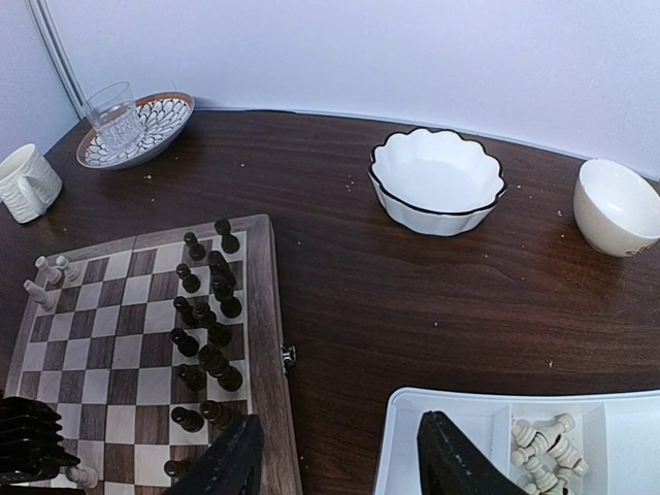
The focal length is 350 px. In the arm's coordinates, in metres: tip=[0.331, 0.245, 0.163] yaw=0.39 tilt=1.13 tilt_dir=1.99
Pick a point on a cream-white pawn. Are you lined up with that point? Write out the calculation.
Cream-white pawn: at (54, 273)
Going straight down, the gripper lands at: (357, 468)
Offset right in the image ≈ -0.308 m
Offset up in the image ≈ 0.148 m
Image right, in the arm's axes = (cos(yaw), sin(yaw)) = (cos(0.39), sin(0.39)) = (0.925, 0.380)
Image up, in the arm's axes = (-sin(yaw), cos(yaw)) = (-0.380, 0.925)
Move = offset right × image right + offset up × image up = -0.308 × (0.925, 0.380) + 0.148 × (-0.380, 0.925) = (-0.341, 0.020) m
Target = tip + move = (0.331, 0.245) + (-0.341, 0.020) = (-0.010, 0.265) m
Length of the move = √((-0.341)² + 0.020²) = 0.342 m
Lined up (within 0.02 m)? 0.342 ≥ 0.02, so no
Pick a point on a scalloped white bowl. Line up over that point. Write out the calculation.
Scalloped white bowl: at (436, 180)
Going straight down, the gripper lands at: (357, 468)
Offset right in the image ≈ 0.102 m
Offset up in the image ≈ 0.279 m
Image right, in the arm's axes = (cos(yaw), sin(yaw)) = (cos(0.39), sin(0.39)) = (0.925, 0.380)
Image up, in the arm's axes = (-sin(yaw), cos(yaw)) = (-0.380, 0.925)
Move = offset right × image right + offset up × image up = 0.102 × (0.925, 0.380) + 0.279 × (-0.380, 0.925) = (-0.012, 0.297) m
Target = tip + move = (0.331, 0.245) + (-0.012, 0.297) = (0.319, 0.542) m
Length of the move = √((-0.012)² + 0.297²) = 0.297 m
Lined up before moving (within 0.02 m)? 0.297 ≥ 0.02, so no
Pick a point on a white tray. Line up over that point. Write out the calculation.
White tray: at (615, 433)
Going straight down, the gripper lands at: (357, 468)
Offset right in the image ≈ 0.210 m
Offset up in the image ≈ -0.012 m (as if seen from straight overhead; perspective puts the point's pixel above the landing spot)
Image right, in the arm's axes = (cos(yaw), sin(yaw)) = (cos(0.39), sin(0.39)) = (0.925, 0.380)
Image up, in the arm's axes = (-sin(yaw), cos(yaw)) = (-0.380, 0.925)
Move = offset right × image right + offset up × image up = 0.210 × (0.925, 0.380) + (-0.012) × (-0.380, 0.925) = (0.199, 0.069) m
Target = tip + move = (0.331, 0.245) + (0.199, 0.069) = (0.530, 0.314) m
Length of the move = √(0.199² + 0.069²) = 0.211 m
Lined up before moving (within 0.02 m)? 0.211 ≥ 0.02, so no
